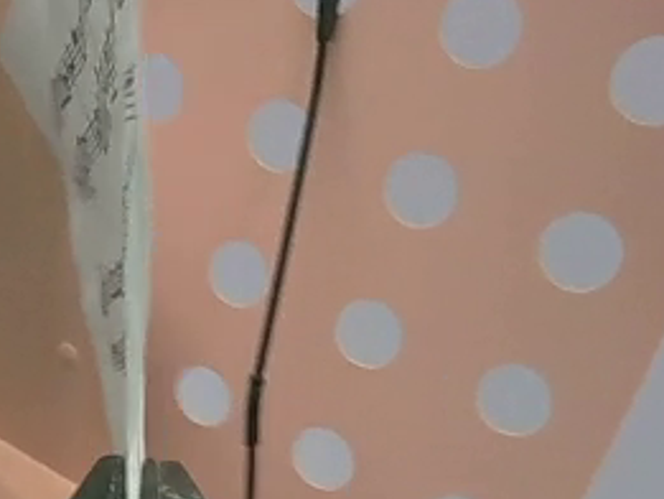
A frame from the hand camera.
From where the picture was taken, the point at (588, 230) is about 25.5 cm away.
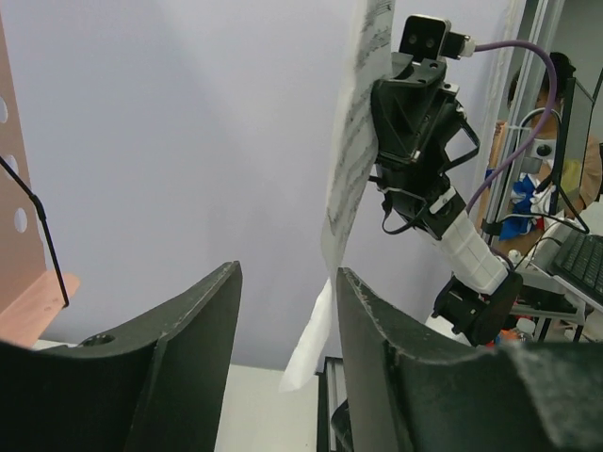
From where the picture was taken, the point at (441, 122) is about 41.3 cm away.
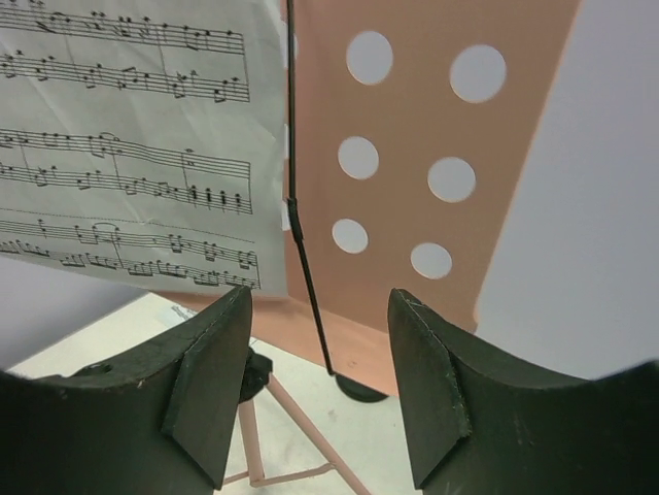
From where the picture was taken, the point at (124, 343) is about 76.9 cm away.
